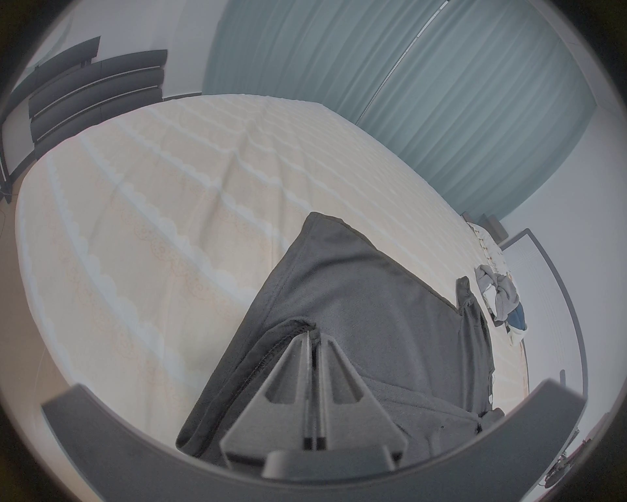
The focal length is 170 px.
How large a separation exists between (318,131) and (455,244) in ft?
2.114

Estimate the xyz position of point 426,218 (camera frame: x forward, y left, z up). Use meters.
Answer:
(0.487, -0.371, 0.108)

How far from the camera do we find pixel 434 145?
1041mm

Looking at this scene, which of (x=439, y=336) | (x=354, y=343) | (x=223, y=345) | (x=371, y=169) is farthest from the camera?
(x=371, y=169)

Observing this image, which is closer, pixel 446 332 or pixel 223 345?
pixel 223 345

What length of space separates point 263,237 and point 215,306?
8.6 cm

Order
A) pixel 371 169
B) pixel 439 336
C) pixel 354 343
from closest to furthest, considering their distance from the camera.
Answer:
pixel 354 343 < pixel 439 336 < pixel 371 169

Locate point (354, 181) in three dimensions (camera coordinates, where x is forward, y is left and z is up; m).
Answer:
(0.360, -0.093, 0.156)

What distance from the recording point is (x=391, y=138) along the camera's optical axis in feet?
3.712

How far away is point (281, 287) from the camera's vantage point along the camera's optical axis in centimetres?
15.0

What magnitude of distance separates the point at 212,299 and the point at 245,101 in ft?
2.012

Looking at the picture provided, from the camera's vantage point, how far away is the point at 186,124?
22.7 cm

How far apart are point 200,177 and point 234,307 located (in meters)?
0.167

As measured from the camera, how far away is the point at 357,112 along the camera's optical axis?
3.547 ft

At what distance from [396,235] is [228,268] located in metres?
0.301

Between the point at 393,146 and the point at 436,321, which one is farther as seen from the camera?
the point at 393,146

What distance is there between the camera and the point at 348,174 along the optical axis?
0.369 metres

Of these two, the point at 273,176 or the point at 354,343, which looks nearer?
the point at 354,343

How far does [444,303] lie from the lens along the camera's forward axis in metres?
0.266

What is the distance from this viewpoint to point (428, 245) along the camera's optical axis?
37.6cm

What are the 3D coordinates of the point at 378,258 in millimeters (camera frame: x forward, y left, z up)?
(234, -94, -10)

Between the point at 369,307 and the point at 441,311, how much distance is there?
0.180 meters

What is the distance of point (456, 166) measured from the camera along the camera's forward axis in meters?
1.071
